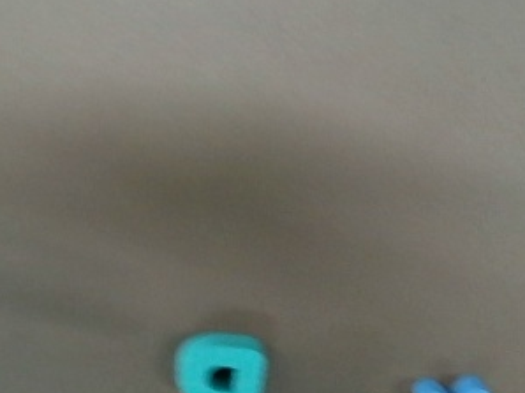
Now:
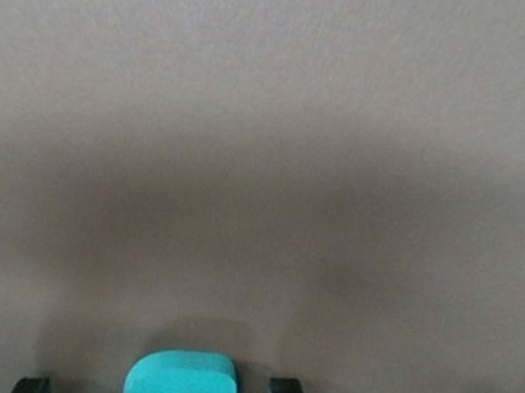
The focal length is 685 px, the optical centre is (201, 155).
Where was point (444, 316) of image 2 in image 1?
[416, 311]
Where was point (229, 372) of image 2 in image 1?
[262, 351]
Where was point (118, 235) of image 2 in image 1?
[180, 246]
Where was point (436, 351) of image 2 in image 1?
[409, 336]
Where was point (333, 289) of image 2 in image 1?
[336, 290]
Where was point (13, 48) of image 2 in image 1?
[109, 109]
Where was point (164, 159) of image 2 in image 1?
[217, 192]
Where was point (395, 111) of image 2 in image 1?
[387, 163]
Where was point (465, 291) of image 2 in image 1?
[432, 293]
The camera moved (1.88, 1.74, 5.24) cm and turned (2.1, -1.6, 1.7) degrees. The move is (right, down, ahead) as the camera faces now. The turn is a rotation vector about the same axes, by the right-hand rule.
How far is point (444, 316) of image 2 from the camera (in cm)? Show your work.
Match in image 1: (416, 311)
Lens distortion: small
Corrected for the turn = (416, 311) rotated by (-2.1, 1.6, -1.7) degrees = (444, 332)
Disparity in y = 332 − 316 = 16 px
Pixels from centre = 332 − 155 = 177 px
Depth = (focal length × move down − pixels from centre × move ahead) / disparity = (685 × 1.74 − 177 × 5.24) / 16 = (1191.9 − 927.48) / 16 = 264.42 / 16 = 16.5 cm
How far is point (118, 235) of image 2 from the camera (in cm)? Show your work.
Match in image 1: (180, 246)
Lens distortion: small
Corrected for the turn = (180, 246) rotated by (-2.1, 1.6, -1.7) degrees = (202, 272)
Disparity in x = 202 − 118 = 84 px
Pixels from centre = 202 − 201 = 1 px
Depth = (focal length × move right − pixels from centre × move ahead) / disparity = (685 × 1.88 − 1 × 5.24) / 84 = (1287.8 − 5.24) / 84 = 1282.56 / 84 = 15.3 cm
